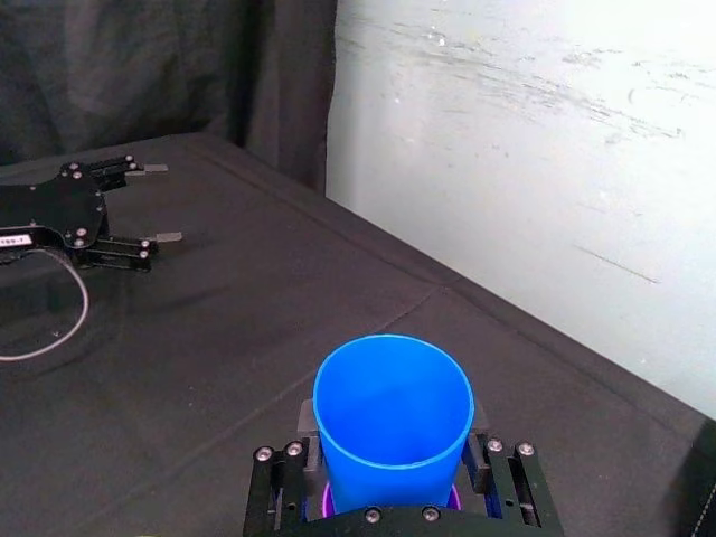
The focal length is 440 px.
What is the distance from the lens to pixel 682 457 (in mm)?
325

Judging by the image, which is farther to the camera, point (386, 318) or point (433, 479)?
point (386, 318)

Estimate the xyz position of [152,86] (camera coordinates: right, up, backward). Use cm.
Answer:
(-33.2, 30.0, -69.3)

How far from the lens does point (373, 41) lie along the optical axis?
2.604ft

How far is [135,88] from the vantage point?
2.238ft

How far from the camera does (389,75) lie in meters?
0.793

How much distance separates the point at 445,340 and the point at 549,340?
0.100m

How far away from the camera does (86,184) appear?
335 millimetres

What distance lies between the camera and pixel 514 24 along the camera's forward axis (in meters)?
0.602

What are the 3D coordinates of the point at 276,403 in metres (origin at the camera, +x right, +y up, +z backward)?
(-0.066, -0.099, -0.340)

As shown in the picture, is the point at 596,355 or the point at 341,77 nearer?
the point at 596,355

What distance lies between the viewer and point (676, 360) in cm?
59.7

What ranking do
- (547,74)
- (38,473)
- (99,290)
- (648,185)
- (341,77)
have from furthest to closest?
(341,77) → (547,74) → (648,185) → (99,290) → (38,473)

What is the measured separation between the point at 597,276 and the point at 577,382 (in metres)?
0.320

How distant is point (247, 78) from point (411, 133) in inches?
12.10

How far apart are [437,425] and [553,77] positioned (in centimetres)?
57.0

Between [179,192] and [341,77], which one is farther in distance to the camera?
[341,77]

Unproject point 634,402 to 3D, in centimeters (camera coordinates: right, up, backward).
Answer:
(22.6, -10.5, -36.3)

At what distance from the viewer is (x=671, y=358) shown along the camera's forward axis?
0.601m

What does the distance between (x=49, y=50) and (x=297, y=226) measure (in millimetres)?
435

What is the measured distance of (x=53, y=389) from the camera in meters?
0.336

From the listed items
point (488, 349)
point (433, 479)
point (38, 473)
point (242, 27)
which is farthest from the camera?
point (242, 27)

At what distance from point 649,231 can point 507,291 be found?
0.253 meters
